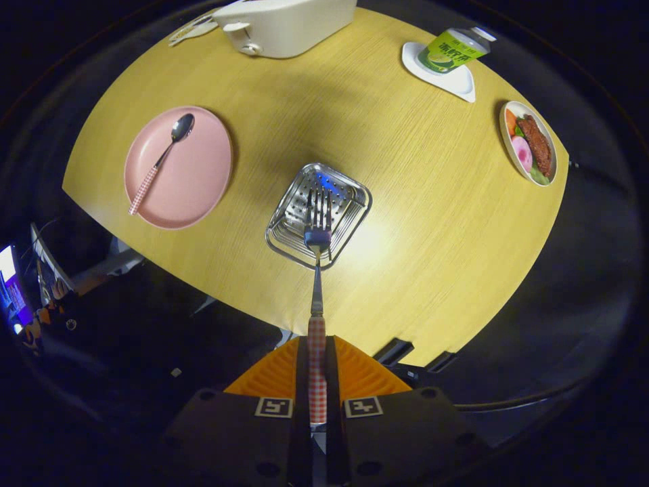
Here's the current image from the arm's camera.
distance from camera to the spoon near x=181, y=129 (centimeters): 23.8
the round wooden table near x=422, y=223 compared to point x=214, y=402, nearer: point x=214, y=402
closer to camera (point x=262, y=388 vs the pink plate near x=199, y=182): point x=262, y=388
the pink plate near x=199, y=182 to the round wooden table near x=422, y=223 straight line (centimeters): 33.3
